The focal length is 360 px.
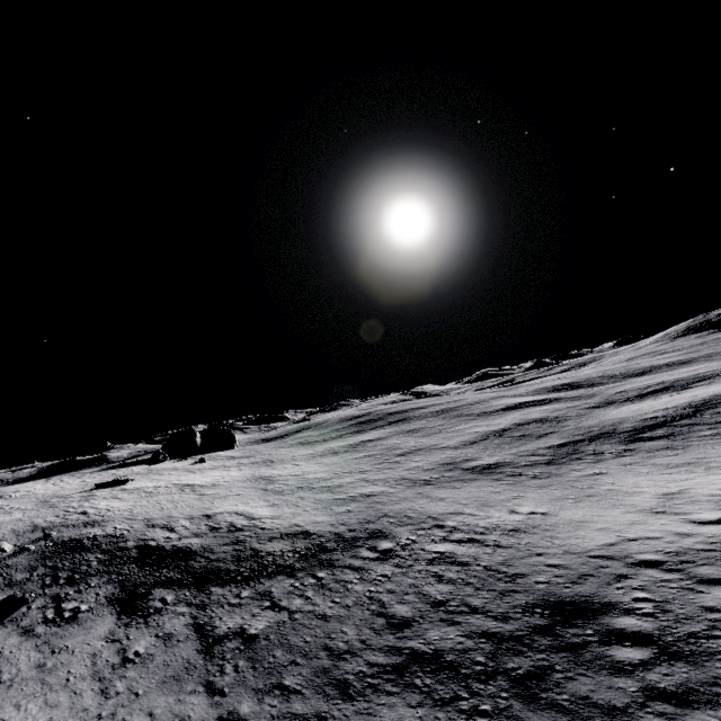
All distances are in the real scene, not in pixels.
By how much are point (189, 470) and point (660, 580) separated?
63392 mm

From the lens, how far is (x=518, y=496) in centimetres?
2538

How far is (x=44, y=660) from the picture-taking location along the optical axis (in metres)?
16.1

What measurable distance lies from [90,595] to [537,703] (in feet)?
77.1

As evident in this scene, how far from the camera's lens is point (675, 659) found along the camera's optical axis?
10211 millimetres

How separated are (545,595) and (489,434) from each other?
3584 centimetres

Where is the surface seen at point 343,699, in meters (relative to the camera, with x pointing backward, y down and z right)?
(-11.83, 11.11, -0.57)

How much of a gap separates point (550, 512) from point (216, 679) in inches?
743

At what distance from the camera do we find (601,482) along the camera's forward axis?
24500 millimetres

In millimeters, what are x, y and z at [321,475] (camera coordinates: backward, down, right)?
(-43875, 14054, -4730)

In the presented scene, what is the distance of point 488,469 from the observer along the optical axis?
33.4m

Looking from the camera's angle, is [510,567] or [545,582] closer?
[545,582]

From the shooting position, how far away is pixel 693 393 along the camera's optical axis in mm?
42000

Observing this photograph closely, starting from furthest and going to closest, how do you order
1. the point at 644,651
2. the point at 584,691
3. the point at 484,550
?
1. the point at 484,550
2. the point at 644,651
3. the point at 584,691

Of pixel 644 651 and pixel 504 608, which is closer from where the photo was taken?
pixel 644 651

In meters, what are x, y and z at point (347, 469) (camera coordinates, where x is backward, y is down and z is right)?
(-45.72, 13.79, -1.64)

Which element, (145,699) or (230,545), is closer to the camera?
(145,699)

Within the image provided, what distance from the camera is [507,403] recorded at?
74750mm

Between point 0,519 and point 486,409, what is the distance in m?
72.0

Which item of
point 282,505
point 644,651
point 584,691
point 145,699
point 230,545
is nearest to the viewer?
point 584,691

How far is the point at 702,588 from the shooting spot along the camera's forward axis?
41.1ft

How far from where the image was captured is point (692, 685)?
9.38m

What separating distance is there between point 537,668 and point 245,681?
409 inches
